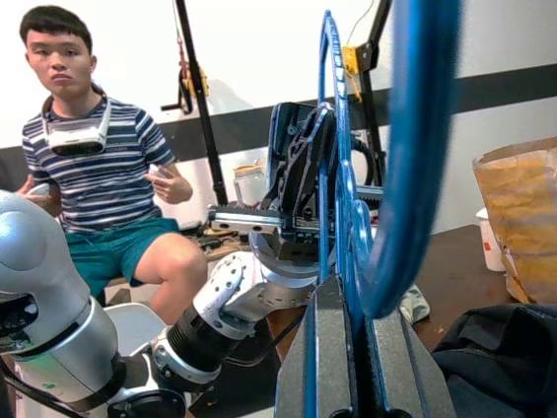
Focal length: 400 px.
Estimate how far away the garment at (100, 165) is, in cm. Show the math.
True size ~ 37.5 cm
Endpoints: (34, 179), (169, 151)
Size in pixels = sqrt((169 - 34)**2 + (179 - 151)**2) = 138 px
Depth = focal length * true size / size in pixels = 400 * 37.5 / 138 = 108.7 cm
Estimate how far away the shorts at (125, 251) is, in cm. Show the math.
True size ~ 16.4 cm
Endpoints: (121, 227), (131, 285)
Size in pixels = sqrt((131 - 121)**2 + (285 - 227)**2) = 59 px
Depth = focal length * true size / size in pixels = 400 * 16.4 / 59 = 111.2 cm
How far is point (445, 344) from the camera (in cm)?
43.1
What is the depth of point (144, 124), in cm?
110.9
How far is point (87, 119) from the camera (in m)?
1.051
